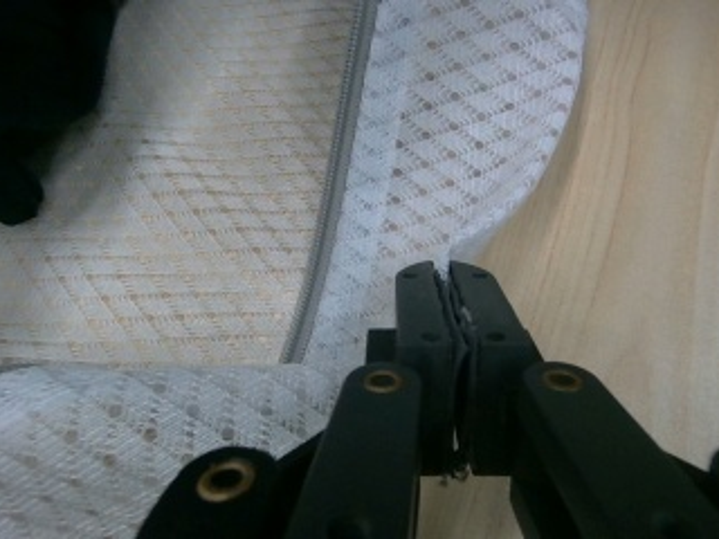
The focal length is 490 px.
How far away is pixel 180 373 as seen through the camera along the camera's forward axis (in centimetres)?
10.3

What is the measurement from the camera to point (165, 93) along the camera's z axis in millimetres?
149

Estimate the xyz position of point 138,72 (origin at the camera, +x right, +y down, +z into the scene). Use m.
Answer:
(-0.066, -0.059, 0.153)

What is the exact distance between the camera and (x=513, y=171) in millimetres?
111

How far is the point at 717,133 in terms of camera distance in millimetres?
123

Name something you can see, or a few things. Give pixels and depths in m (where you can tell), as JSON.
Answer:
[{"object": "mesh", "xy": [443, 275]}, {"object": "zipper", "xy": [335, 169], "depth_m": 0.121}]

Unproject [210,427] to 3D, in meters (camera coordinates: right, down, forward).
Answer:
(-0.029, 0.031, 0.097)

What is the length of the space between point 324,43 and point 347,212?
64 mm

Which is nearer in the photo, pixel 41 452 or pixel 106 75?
pixel 41 452

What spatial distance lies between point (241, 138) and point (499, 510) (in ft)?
0.379

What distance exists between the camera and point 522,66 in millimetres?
117

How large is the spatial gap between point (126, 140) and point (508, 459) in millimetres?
132

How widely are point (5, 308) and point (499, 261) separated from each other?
0.126 meters

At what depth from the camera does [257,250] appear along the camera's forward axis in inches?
5.11

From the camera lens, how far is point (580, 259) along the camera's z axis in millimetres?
118

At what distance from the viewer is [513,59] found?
11.7 cm
